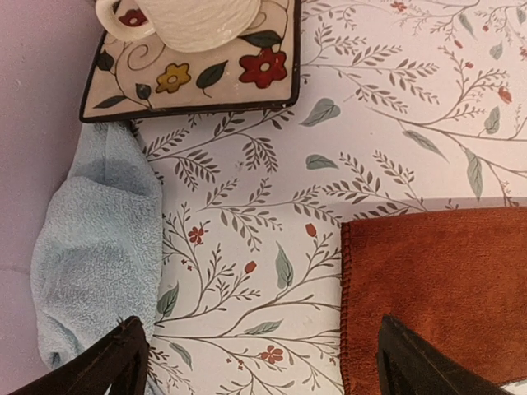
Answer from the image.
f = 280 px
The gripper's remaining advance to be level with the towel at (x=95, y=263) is 85 mm.
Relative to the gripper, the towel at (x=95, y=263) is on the left.
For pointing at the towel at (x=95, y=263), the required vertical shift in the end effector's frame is down.
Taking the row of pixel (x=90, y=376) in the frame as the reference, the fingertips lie above it.
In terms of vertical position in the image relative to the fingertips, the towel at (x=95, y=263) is further up.
